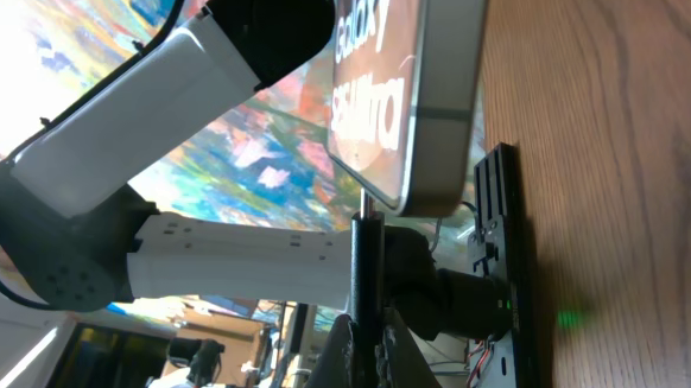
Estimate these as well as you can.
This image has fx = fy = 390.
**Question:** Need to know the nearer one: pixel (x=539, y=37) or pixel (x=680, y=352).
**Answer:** Pixel (x=680, y=352)

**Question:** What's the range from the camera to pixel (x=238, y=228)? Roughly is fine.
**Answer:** Approximately 13 inches

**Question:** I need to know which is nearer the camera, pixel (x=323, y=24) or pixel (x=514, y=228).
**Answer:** Pixel (x=323, y=24)

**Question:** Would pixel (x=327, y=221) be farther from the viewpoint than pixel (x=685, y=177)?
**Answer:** Yes

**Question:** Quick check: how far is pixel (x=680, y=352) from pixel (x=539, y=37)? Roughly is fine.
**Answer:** Approximately 16 inches

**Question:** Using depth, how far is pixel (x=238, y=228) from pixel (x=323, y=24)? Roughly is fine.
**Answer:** Approximately 7 inches

